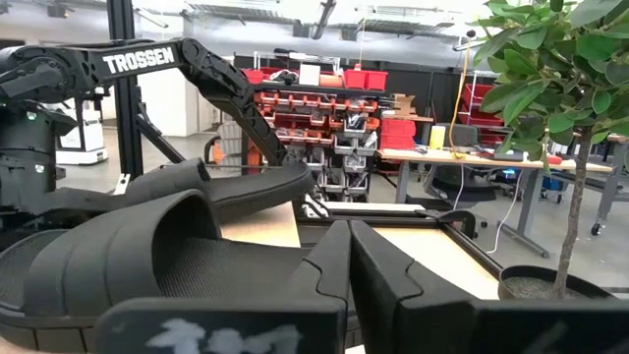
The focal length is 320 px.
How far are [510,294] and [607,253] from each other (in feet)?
10.961

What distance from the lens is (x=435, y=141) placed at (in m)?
2.509

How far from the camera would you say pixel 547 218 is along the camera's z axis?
3288mm

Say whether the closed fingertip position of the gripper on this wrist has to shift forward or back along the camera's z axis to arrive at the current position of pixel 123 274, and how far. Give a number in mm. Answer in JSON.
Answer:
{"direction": "forward", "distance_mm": 50}

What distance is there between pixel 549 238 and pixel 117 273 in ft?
11.438

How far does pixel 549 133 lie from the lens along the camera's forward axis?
286mm

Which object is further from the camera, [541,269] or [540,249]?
[540,249]

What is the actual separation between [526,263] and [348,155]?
5.200ft

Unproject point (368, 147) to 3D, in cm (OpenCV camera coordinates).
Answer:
(37.2, -21.7, 226.3)

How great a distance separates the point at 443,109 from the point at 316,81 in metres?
2.656

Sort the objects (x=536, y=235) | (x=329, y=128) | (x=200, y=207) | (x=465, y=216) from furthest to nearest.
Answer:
(x=536, y=235), (x=329, y=128), (x=465, y=216), (x=200, y=207)

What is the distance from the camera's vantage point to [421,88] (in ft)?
13.694

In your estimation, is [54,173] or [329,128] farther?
[329,128]

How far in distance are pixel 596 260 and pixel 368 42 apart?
11.866ft

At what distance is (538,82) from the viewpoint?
0.950ft

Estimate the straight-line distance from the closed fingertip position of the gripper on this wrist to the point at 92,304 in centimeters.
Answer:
14.0

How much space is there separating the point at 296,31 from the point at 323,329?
4.913 m

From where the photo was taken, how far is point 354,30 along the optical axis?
4493 mm

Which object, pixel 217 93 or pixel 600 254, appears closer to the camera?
pixel 217 93

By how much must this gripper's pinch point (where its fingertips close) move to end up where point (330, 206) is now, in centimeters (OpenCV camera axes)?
(2.9, 5.5, 73.8)

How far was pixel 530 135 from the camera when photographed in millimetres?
317

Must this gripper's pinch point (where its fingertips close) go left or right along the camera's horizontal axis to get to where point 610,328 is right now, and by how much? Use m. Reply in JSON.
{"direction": "right", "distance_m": 0.022}

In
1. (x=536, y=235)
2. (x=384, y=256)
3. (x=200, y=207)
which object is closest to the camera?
(x=384, y=256)

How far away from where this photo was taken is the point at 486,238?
9.070ft

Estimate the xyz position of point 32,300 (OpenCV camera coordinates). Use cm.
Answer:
(-14.5, 6.2, 16.0)

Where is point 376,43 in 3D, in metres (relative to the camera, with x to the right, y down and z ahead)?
(0.878, -1.935, 4.540)

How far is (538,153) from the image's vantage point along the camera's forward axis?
32.9cm
